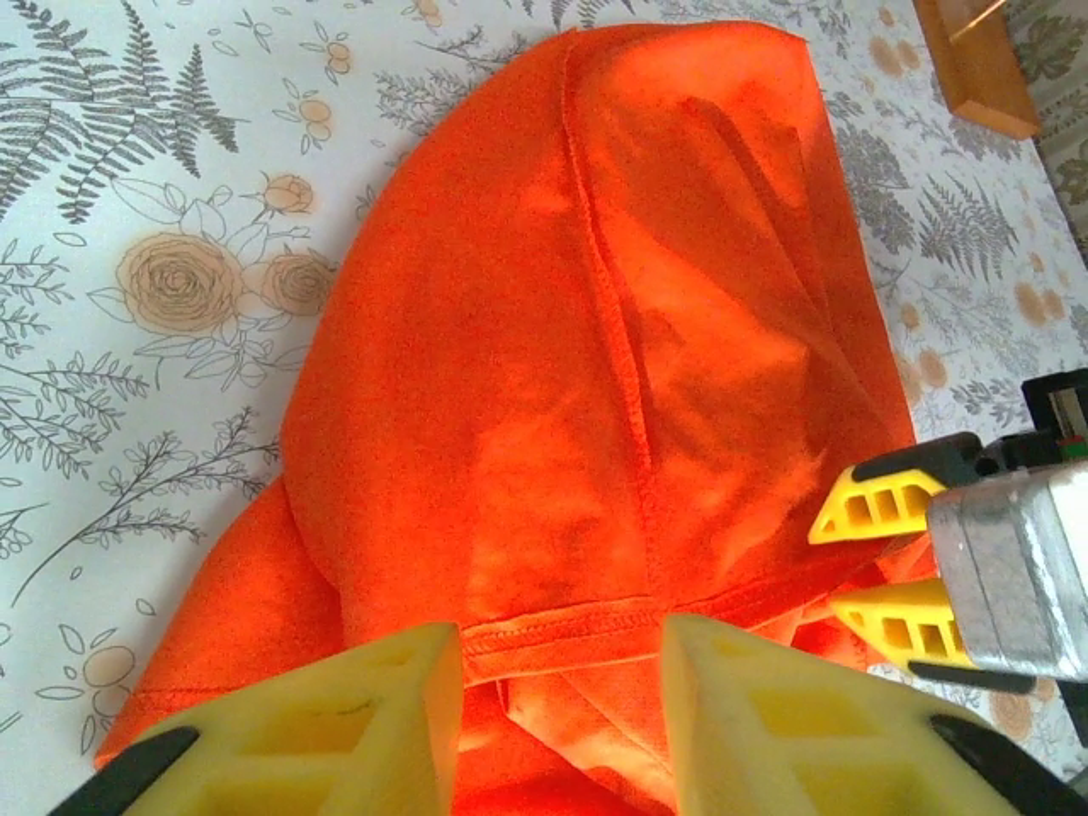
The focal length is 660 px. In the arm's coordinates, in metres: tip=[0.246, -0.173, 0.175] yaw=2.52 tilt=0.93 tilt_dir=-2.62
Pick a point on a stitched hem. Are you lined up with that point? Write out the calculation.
Stitched hem: at (578, 626)
Where the gripper would land if lowered vertically: (336, 661)
Error right in the image: about 0.070 m
Error up in the image: about 0.011 m
Image right, in the arm's axes = (cos(yaw), sin(yaw)) = (cos(2.52), sin(2.52)) = (-0.813, 0.582)
Image up, in the arm's axes = (-sin(yaw), cos(yaw)) = (-0.582, -0.813)
Move = error right * image right + error up * image up = 0.070 * (-0.813, 0.582) + 0.011 * (-0.582, -0.813) = (-0.063, 0.032) m
New position = tip + move = (0.246, -0.173) + (-0.063, 0.032) = (0.183, -0.141) m
Distance to move = sqrt((-0.063)^2 + 0.032^2) = 0.071 m
Lined up (within 0.02 m)? 0.071 >= 0.02, so no
